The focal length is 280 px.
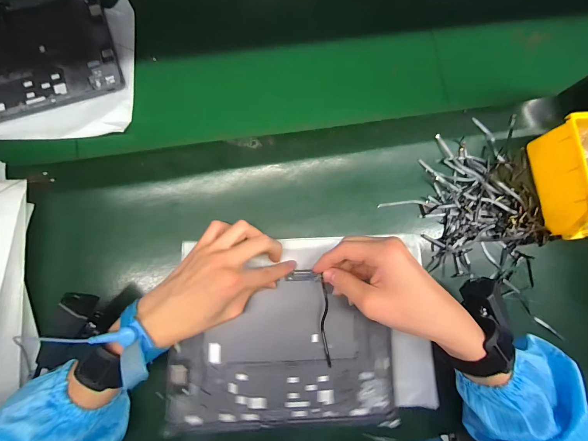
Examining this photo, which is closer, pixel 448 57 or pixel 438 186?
pixel 438 186

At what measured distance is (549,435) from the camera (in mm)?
238

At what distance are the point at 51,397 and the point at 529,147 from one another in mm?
598

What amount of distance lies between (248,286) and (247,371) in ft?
0.39

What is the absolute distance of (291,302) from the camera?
1.124 ft

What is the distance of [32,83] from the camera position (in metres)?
0.37

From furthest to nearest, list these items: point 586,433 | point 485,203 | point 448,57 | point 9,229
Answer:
point 448,57 > point 485,203 > point 9,229 > point 586,433

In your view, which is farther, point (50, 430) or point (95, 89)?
point (95, 89)

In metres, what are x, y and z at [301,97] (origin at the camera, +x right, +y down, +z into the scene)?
(0.014, -0.223, 0.510)

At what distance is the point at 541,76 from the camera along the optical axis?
398 millimetres

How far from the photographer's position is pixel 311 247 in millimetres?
348

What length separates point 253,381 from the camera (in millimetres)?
325

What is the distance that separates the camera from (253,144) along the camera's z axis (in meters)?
0.36

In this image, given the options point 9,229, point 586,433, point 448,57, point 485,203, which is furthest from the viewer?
point 448,57

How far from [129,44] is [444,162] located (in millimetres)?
451

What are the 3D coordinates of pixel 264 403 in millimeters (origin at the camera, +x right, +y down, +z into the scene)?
(-32, 208, 321)

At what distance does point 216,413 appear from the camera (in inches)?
12.48

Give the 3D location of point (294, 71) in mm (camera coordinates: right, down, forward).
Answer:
(1, -259, 492)

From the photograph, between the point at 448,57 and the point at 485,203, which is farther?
the point at 448,57

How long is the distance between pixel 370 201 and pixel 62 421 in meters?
0.38

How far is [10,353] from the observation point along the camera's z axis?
297 millimetres

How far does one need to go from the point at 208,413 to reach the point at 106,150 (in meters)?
0.34

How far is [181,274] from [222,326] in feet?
0.29
